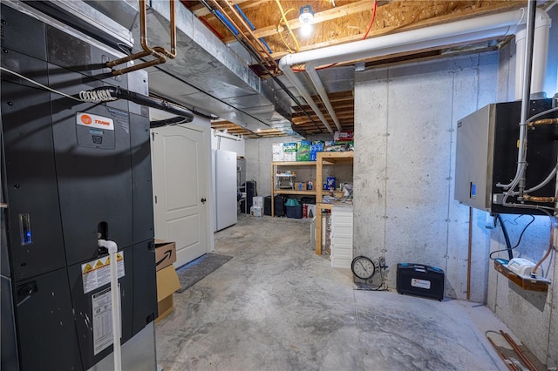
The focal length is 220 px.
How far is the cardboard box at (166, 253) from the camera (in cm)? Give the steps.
Endpoints: (158, 239), (158, 271)
Real span ≈ 29.7 cm
Span in the image = 271 - 239 = 32 px
Distance from the camera = focal length × real span / span in the image = 220 × 29.7 / 32 = 204.2 cm
